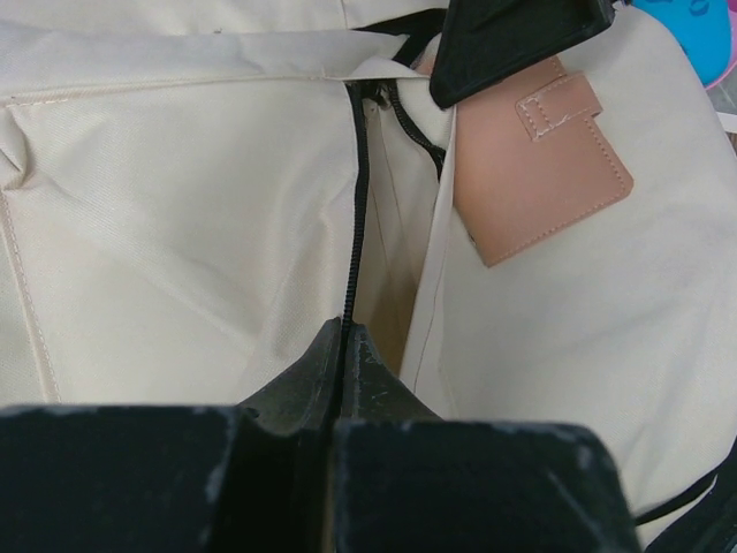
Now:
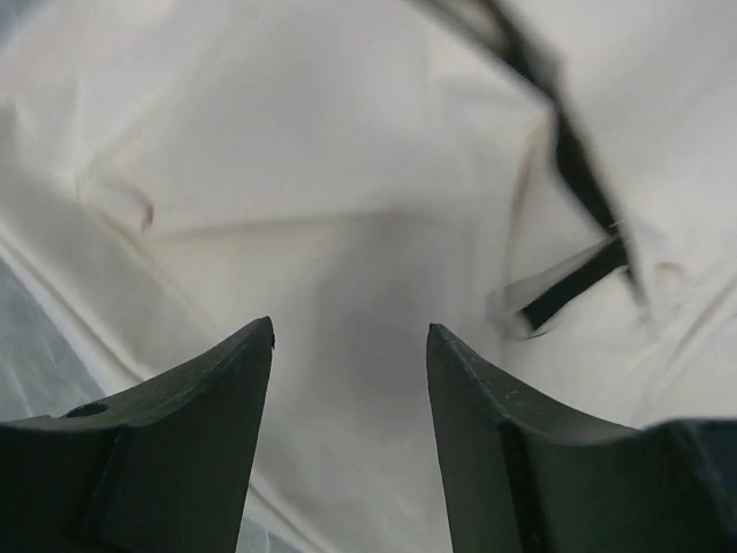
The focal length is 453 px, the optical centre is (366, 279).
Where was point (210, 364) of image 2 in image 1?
on the gripper
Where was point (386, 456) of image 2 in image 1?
out of view
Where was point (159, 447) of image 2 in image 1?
on the gripper
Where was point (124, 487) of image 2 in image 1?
on the gripper
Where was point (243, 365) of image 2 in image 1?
on the gripper
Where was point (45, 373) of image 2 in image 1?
out of view
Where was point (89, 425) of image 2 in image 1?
on the gripper
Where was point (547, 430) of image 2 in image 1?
on the gripper
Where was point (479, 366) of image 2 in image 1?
on the gripper
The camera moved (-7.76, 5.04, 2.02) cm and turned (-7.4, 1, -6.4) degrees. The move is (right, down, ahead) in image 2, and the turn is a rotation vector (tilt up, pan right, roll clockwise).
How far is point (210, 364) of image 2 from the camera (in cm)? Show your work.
In image 1: it moves with the camera, so can't triangulate
Depth by eye ≈ 10.3 cm
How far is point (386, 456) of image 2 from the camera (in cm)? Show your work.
In image 1: out of view, so can't triangulate
Depth by eye ≈ 22.7 cm
